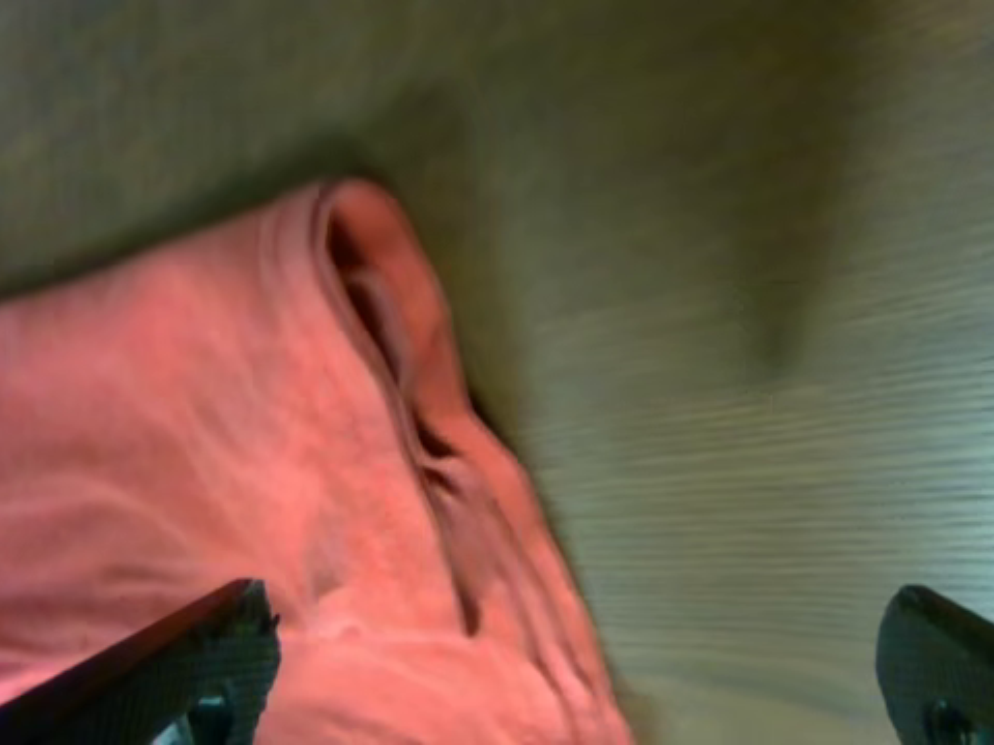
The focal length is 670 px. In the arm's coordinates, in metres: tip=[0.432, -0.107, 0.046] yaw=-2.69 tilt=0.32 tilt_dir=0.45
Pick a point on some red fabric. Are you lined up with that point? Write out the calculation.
Red fabric: pixel (203, 427)
Going straight down, the gripper lands at: (656, 441)
Error right in the image ≈ -0.125 m
Error up in the image ≈ -0.019 m, after correcting for the viewing angle (in raw pixels, the point is above the landing spot)
Image right, in the arm's axes = (cos(yaw), sin(yaw)) = (cos(-2.69), sin(-2.69)) = (-0.900, -0.436)
Image up, in the arm's axes = (-sin(yaw), cos(yaw)) = (0.436, -0.900)
Move = error right · image right + error up · image up = -0.125 · (-0.900, -0.436) + (-0.019) · (0.436, -0.900) = (0.104, 0.072) m
Goal = tip + move = (0.432, -0.107) + (0.104, 0.072) = (0.536, -0.035) m
Length of the move = √(0.104² + 0.072²) = 0.126 m
Lined up (within 0.02 m)? 0.126 ≥ 0.02, so no
